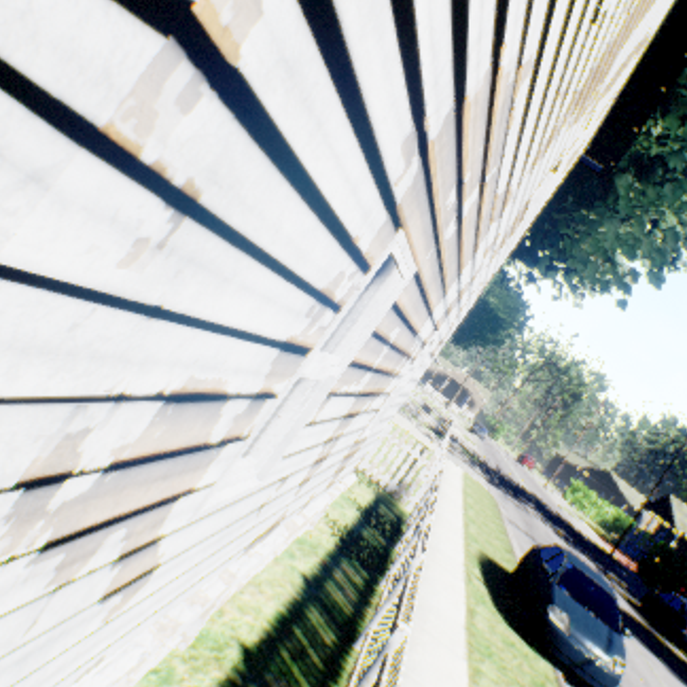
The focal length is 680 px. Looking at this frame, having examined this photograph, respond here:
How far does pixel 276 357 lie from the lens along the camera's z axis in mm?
2659

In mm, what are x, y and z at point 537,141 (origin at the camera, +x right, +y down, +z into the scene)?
(1568, -1621, 5178)

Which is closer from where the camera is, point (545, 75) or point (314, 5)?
point (314, 5)

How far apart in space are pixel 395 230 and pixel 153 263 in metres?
1.72

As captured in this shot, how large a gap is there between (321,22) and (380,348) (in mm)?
3664

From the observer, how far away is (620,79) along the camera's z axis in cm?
839

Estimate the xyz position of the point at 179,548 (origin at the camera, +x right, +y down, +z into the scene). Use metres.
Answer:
(-0.73, 0.94, 3.35)

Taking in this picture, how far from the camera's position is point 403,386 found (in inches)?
353

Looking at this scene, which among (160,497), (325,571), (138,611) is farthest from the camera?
(325,571)

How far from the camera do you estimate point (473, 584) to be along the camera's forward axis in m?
13.9

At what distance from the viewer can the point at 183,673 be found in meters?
5.83

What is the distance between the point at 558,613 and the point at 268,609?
22.8 ft

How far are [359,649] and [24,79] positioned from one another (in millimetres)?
8119

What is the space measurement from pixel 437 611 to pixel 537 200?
21.7 feet

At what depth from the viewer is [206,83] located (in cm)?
117

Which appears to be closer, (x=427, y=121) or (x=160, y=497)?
(x=427, y=121)

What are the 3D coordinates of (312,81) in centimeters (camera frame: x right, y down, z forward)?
(-6, -57, 147)

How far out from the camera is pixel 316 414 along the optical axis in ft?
14.2

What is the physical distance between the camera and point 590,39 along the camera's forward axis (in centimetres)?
427

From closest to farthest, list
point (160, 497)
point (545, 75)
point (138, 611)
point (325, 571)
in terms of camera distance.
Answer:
1. point (160, 497)
2. point (138, 611)
3. point (545, 75)
4. point (325, 571)

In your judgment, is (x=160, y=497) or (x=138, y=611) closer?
(x=160, y=497)

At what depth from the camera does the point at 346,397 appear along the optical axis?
16.4ft

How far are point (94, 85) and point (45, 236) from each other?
0.24 metres
